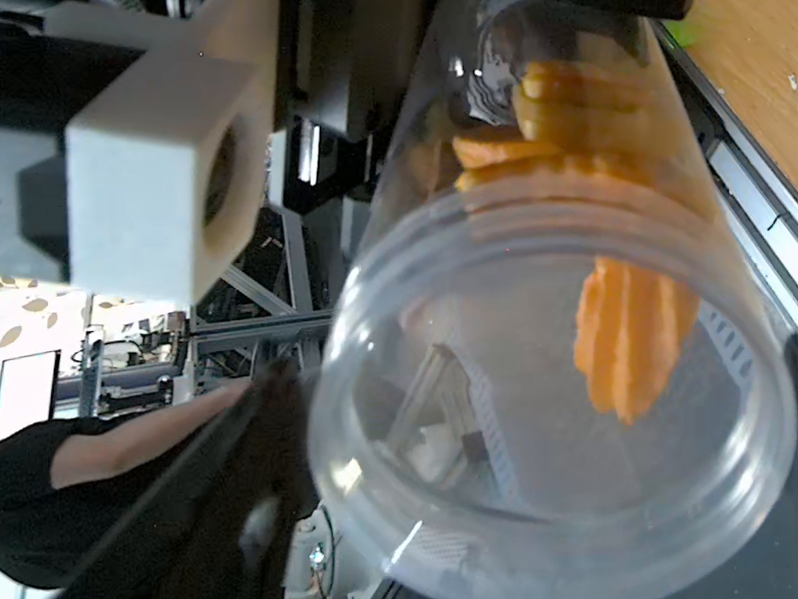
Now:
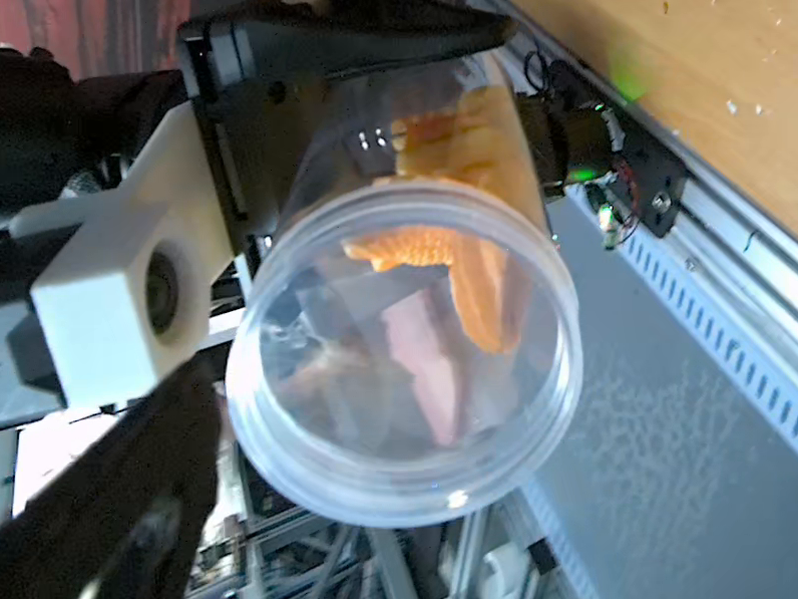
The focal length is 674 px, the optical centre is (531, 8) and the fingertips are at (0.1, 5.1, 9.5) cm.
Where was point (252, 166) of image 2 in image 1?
[334, 43]
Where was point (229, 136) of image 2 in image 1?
out of view
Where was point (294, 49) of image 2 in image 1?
out of view
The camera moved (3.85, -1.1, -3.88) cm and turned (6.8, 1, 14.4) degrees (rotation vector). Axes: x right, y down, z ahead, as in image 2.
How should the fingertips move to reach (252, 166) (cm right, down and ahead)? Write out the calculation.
In image 1: (334, 43)
Lens distortion: small
With the camera's turn undone = (334, 43) rotated by (-6.8, -1, -14.4) degrees = (343, 175)
Disparity in x = 343 - 252 = 91 px
Pixels from centre = 343 - 531 = -188 px
Depth = (focal length * move right - pixels from centre * move ahead) / disparity = (674 * 3.85 - (-188) * (-3.88)) / 91 = (2594.9 - 729.44) / 91 = 1865.46 / 91 = 20.5 cm
Right of the camera: about -8.5 cm
Down from the camera: about 4.5 cm
Offset = (right, down, depth) - fingertips = (-8.5, 4.5, 20.5) - (0.1, 5.1, 9.5) = (-8.6, -0.6, 11.0) cm
Between the fingers? no
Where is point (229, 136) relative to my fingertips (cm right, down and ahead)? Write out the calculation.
In image 1: out of view, so can't triangulate
Depth: about 20.9 cm
Right of the camera: about -9.4 cm
Down from the camera: about 3.7 cm
Offset = (right, down, depth) - fingertips = (-9.4, 3.7, 20.9) - (0.1, 5.1, 9.5) = (-9.5, -1.4, 11.4) cm
Between the fingers? no
